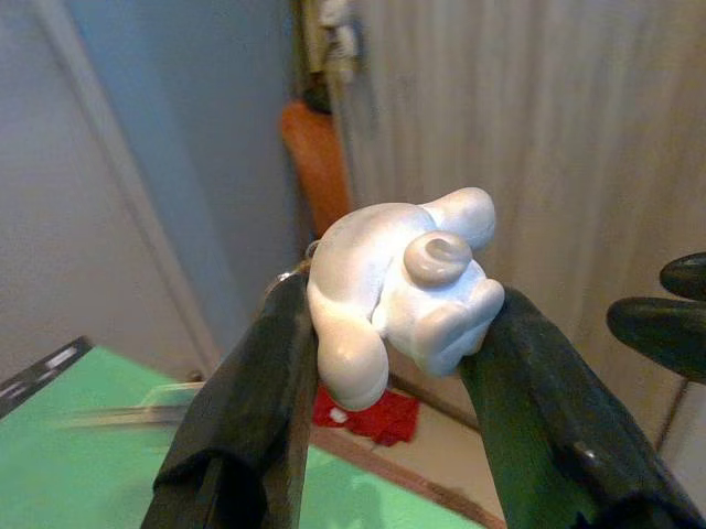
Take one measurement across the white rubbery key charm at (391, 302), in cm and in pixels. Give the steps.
Actual size: about 3.5 cm
Opposite edges: (311, 318), (498, 283)
Size in pixels = sqrt((498 - 311)^2 + (318 - 283)^2) = 190 px
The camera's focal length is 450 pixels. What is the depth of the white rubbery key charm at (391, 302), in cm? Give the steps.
Distance from the camera = focal length * actual size / size in pixels = 450 * 3.5 / 190 = 8.3 cm
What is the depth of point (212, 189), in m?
0.91
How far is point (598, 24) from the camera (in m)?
0.45
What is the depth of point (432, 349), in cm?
7.7
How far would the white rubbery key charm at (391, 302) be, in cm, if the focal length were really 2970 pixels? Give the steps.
Distance from the camera = focal length * actual size / size in pixels = 2970 * 3.5 / 190 = 54.7 cm
